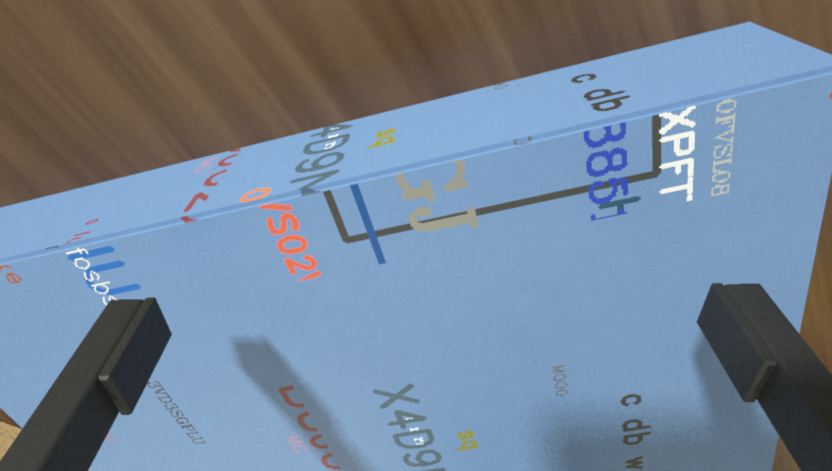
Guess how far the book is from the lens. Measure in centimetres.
Looks like 10.7 cm.
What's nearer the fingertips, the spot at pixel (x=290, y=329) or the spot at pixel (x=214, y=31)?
It's the spot at pixel (x=290, y=329) that's closer.
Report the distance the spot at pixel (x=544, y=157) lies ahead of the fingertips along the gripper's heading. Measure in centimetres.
I'd say 1.6 cm.
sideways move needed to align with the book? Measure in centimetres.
From here, 0.5 cm right.
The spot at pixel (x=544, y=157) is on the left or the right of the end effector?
right
